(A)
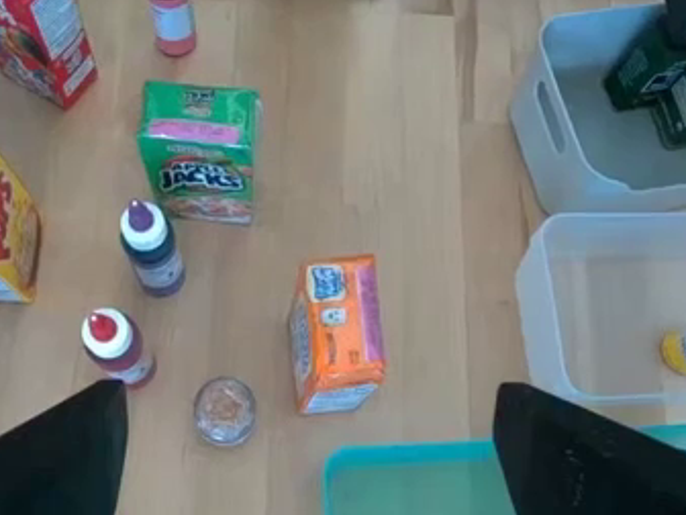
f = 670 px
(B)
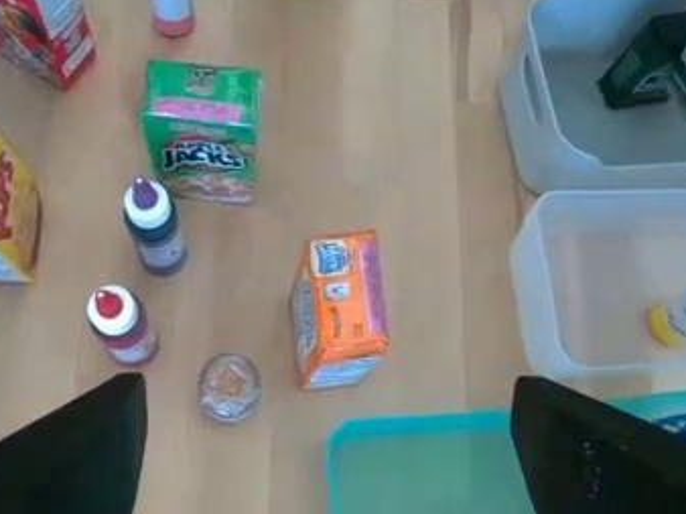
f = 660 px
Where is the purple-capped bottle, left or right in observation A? Left
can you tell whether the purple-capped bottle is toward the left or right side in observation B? Left
